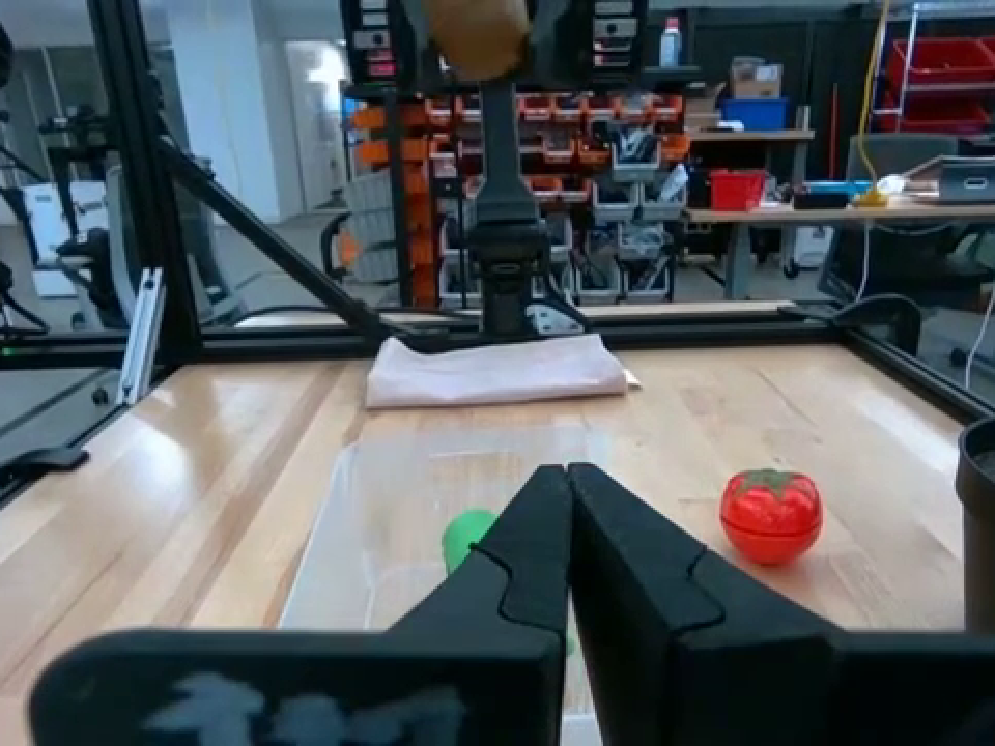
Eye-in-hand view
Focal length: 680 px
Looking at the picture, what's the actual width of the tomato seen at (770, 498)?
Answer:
roughly 5.2 centimeters
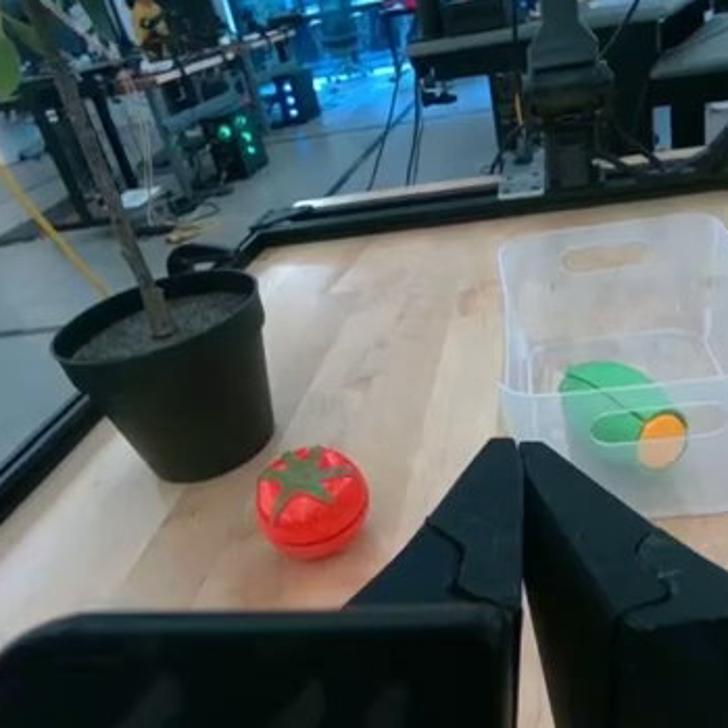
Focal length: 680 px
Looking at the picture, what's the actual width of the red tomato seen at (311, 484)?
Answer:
roughly 5.2 centimeters
